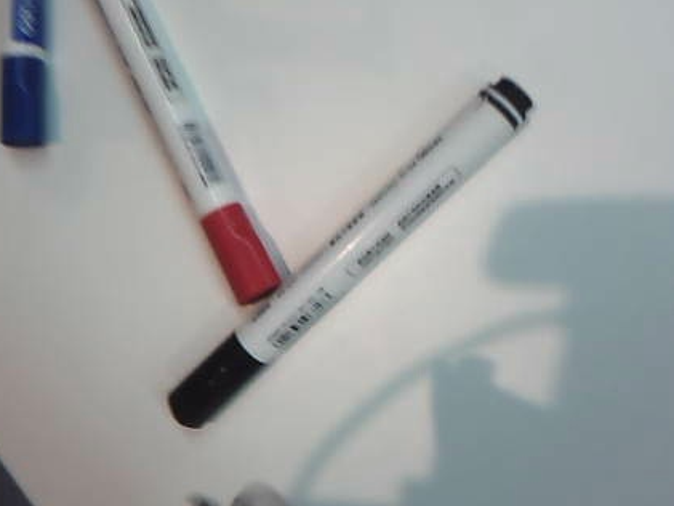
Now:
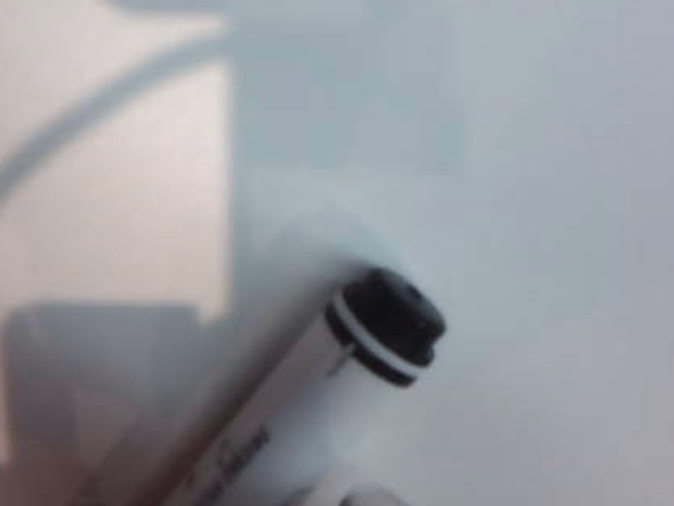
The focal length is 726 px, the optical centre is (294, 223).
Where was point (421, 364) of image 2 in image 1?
[521, 114]
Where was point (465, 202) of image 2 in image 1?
[554, 69]
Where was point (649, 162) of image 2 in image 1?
[647, 57]
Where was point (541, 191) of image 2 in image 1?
[592, 67]
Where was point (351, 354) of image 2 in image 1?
[488, 102]
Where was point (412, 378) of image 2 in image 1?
[515, 119]
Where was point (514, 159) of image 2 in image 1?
[580, 50]
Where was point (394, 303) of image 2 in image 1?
[512, 87]
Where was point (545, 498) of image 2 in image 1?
[584, 237]
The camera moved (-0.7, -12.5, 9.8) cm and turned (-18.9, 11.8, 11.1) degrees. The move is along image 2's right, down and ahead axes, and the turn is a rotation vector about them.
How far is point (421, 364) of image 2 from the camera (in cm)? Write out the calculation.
In image 1: (521, 114)
Lens distortion: small
Without the rotation = (521, 114) rotated by (18.9, -11.8, -11.1) degrees = (330, -175)
Parallax in y = -175 − 364 = -539 px
Pixels from centre = -175 − 223 = -398 px
Depth = (focal length × move down − pixels from centre × move ahead) ÷ parallax = (726 × (-12.5) − (-398) × 9.8) ÷ (-539) = (-9075 − (-3900.4)) ÷ (-539) = -5174.6 ÷ (-539) = 9.6 cm
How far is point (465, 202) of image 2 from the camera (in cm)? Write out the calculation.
In image 1: (554, 69)
Lens distortion: small
Without the rotation = (554, 69) rotated by (18.9, -11.8, -11.1) degrees = (358, -235)
Parallax in y = -235 − 202 = -437 px
Pixels from centre = -235 − 223 = -458 px
Depth = (focal length × move down − pixels from centre × move ahead) ÷ parallax = (726 × (-12.5) − (-458) × 9.8) ÷ (-437) = (-9075 − (-4488.4)) ÷ (-437) = -4586.6 ÷ (-437) = 10.5 cm
